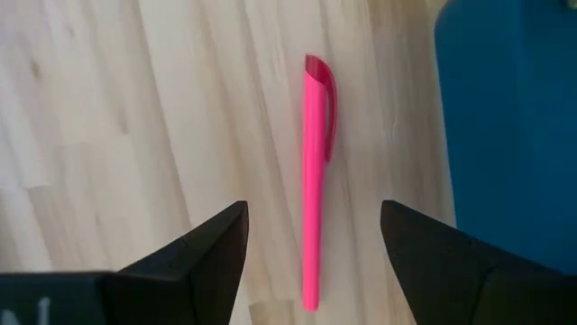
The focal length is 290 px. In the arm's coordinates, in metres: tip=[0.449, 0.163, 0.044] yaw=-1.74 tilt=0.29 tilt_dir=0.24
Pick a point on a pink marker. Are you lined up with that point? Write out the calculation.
Pink marker: at (315, 181)
Spot straight below the gripper: (320, 194)
Gap right in the image ≈ -0.002 m
Gap up in the image ≈ 0.007 m
Image right, in the arm's axes = (cos(yaw), sin(yaw)) = (cos(-1.74), sin(-1.74)) = (-0.168, -0.986)
Image up, in the arm's axes = (-sin(yaw), cos(yaw)) = (0.986, -0.168)
Move = gap right * image right + gap up * image up = -0.002 * (-0.168, -0.986) + 0.007 * (0.986, -0.168) = (0.007, 0.001) m
Goal = tip + move = (0.449, 0.163) + (0.007, 0.001) = (0.456, 0.164) m
Distance to move = sqrt(0.007^2 + 0.001^2) = 0.007 m
Lined up (within 0.02 m)? 0.007 < 0.02, so yes
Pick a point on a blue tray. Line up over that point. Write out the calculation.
Blue tray: at (514, 118)
Spot straight below the gripper: (320, 194)
Gap right in the image ≈ 0.099 m
Gap up in the image ≈ 0.039 m
Image right, in the arm's axes = (cos(yaw), sin(yaw)) = (cos(-1.74), sin(-1.74)) = (-0.168, -0.986)
Image up, in the arm's axes = (-sin(yaw), cos(yaw)) = (0.986, -0.168)
Move = gap right * image right + gap up * image up = 0.099 * (-0.168, -0.986) + 0.039 * (0.986, -0.168) = (0.022, -0.104) m
Goal = tip + move = (0.449, 0.163) + (0.022, -0.104) = (0.471, 0.059) m
Distance to move = sqrt(0.022^2 + (-0.104)^2) = 0.106 m
Lined up before the move (within 0.02 m)? 0.106 >= 0.02, so no
